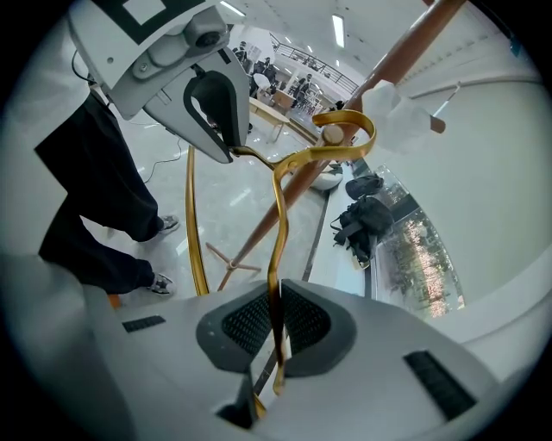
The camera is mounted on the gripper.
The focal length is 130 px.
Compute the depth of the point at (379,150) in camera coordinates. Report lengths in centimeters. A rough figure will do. The point at (379,150) sits about 165 cm away.
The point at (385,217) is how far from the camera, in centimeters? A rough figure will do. 73 cm.
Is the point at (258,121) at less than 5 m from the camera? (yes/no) yes
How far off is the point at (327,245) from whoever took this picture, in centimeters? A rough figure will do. Roughly 98 cm from the viewpoint.
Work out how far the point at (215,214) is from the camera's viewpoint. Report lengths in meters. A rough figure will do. Its depth is about 0.92 m.
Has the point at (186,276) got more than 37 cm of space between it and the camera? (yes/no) yes
